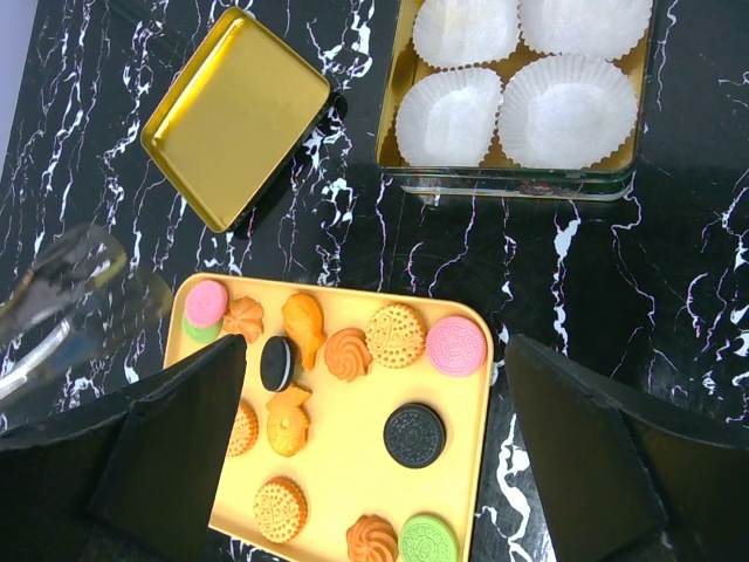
Operator: With respect to the tin at column 503, row 180, is the tray at column 339, row 463 on the right or the left as seen in the photo?
Robot: Left
Operator: In the robot's view, is the cookie at column 416, row 434 wider than 100 mm? Reply YES or NO.
Robot: NO
Operator: In the image, going from the tray at column 339, row 463 to the tin at column 503, row 180, is the direction up or down?
Robot: Up
Operator: Starting at the cookie at column 416, row 434 in the picture, would you move down or up to reach the tin at column 503, row 180?
Robot: Up
